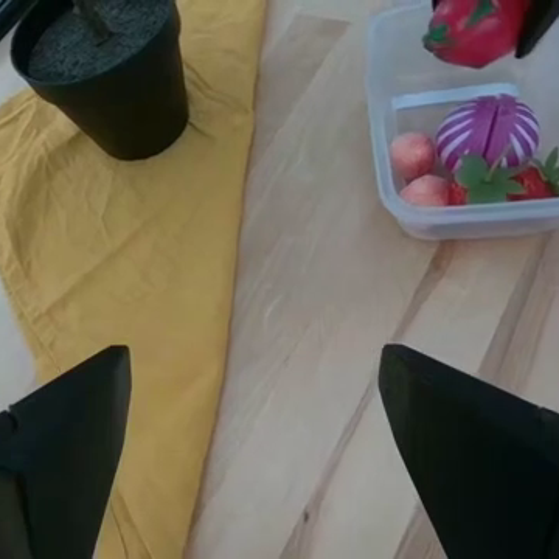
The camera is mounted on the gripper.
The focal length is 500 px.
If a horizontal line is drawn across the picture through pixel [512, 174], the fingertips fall below it.
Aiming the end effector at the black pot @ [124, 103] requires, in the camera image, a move up.
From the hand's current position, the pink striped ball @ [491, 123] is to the right.
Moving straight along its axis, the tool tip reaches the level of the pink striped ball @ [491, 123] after 20.3 cm.
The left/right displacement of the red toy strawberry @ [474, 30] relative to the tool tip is 12.7 cm right.
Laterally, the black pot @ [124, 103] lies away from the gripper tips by 7.1 cm left.
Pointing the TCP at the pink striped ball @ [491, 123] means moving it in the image up.
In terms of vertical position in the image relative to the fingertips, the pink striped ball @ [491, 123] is further up.
